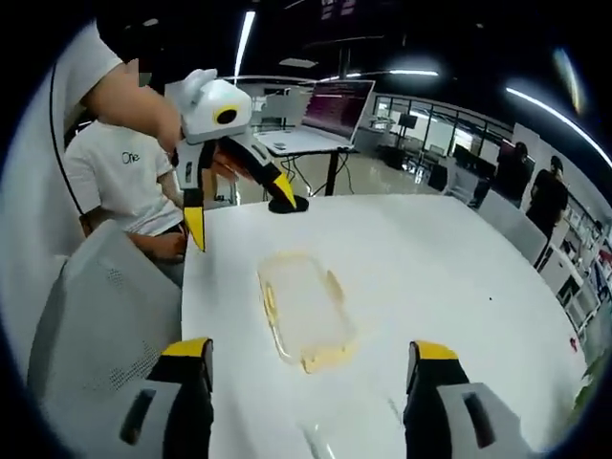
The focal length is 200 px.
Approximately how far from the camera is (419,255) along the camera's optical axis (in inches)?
16.31

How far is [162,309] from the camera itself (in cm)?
22.7

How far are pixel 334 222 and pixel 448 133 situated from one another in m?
4.97

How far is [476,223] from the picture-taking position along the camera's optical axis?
649mm

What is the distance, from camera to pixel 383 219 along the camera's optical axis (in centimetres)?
53.1

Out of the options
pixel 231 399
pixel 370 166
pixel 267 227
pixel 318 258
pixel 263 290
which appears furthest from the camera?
pixel 370 166

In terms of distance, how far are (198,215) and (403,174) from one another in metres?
4.34

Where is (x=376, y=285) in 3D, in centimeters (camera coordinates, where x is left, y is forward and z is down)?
(-12.1, 33.5, 7.2)

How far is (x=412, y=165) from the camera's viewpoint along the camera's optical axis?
3874mm

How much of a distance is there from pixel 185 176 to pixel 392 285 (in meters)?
0.36

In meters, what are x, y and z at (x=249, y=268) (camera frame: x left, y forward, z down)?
(0.101, 0.338, 0.042)

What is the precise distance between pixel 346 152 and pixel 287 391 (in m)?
0.61

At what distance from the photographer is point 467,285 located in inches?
13.67

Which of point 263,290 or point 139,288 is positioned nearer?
point 139,288

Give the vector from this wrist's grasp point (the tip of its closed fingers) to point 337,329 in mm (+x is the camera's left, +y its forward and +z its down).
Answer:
(-30, 134, 63)

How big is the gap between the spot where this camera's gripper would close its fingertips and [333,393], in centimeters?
13.5

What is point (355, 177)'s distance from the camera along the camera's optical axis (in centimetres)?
296.0

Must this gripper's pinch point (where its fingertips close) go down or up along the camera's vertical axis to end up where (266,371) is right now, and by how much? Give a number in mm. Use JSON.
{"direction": "down", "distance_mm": 97}

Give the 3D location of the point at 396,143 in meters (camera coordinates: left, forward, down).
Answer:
(-2.152, 4.097, -2.428)

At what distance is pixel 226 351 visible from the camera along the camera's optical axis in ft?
0.71

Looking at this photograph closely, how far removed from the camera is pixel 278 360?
8.55 inches

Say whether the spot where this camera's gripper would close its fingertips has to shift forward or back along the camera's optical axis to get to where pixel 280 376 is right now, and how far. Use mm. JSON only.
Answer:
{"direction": "forward", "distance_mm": 73}

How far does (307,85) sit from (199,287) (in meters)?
5.71

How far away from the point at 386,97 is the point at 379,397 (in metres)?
5.92

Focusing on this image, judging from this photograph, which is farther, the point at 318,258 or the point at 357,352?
the point at 318,258

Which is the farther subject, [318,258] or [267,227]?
[267,227]

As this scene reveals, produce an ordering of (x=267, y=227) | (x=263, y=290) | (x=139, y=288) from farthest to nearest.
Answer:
(x=267, y=227)
(x=263, y=290)
(x=139, y=288)
